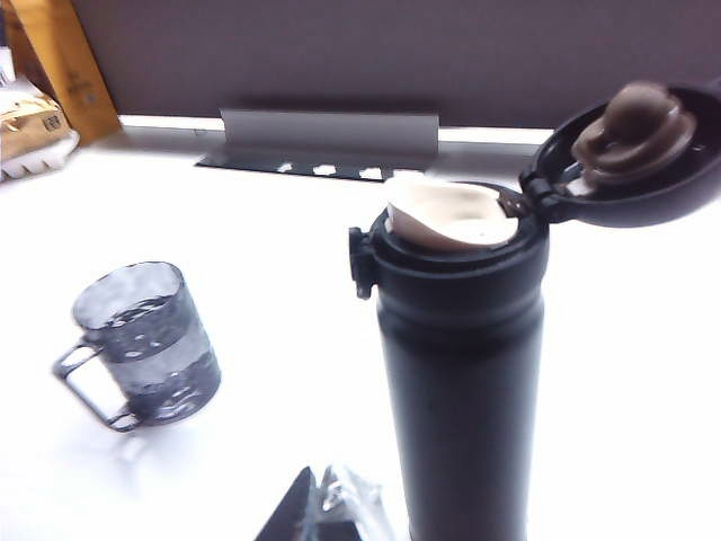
Which would the camera see as farther away: pixel (36,266) or pixel (368,443)?

Pixel (36,266)

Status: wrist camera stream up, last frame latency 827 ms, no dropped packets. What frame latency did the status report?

827 ms

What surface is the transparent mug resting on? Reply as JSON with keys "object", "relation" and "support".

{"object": "transparent mug", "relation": "on", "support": "white tabletop"}

Distance of the pale spout at (451,215) from camera < 38 cm? Reply YES or NO.

YES

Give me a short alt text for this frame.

An open black flask and a clear handled mug on a white tabletop.

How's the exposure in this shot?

It's overexposed, with the work surface washed out to near-pure white.

